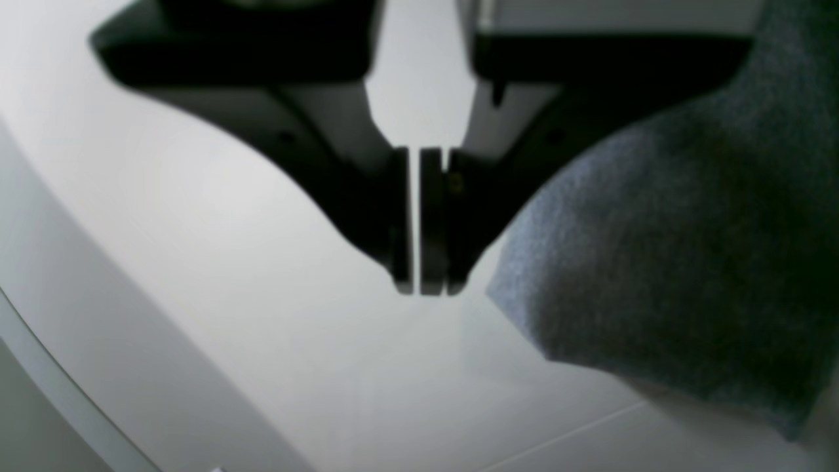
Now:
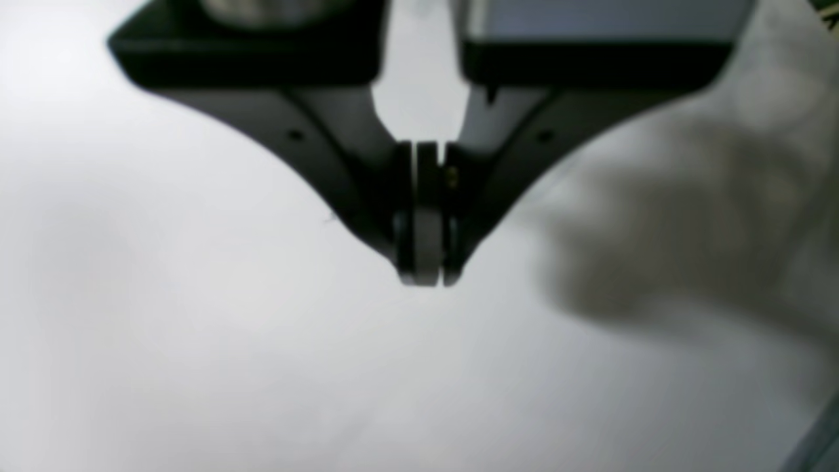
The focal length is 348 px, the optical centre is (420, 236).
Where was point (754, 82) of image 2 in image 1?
out of view
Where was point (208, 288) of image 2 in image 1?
out of view
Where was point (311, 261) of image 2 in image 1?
out of view
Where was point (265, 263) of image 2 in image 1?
out of view
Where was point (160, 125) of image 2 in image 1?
out of view
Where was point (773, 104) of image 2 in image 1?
out of view
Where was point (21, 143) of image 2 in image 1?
out of view
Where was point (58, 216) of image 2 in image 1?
out of view
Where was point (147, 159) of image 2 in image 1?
out of view
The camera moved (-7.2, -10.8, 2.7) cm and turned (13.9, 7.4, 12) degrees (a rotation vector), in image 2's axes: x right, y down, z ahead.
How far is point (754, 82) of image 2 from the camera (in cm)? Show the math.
Match in image 1: out of view, so can't triangulate
Depth ≈ 19.3 cm
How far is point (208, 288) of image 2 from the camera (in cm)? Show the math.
Match in image 1: out of view, so can't triangulate
Depth ≈ 20.1 cm
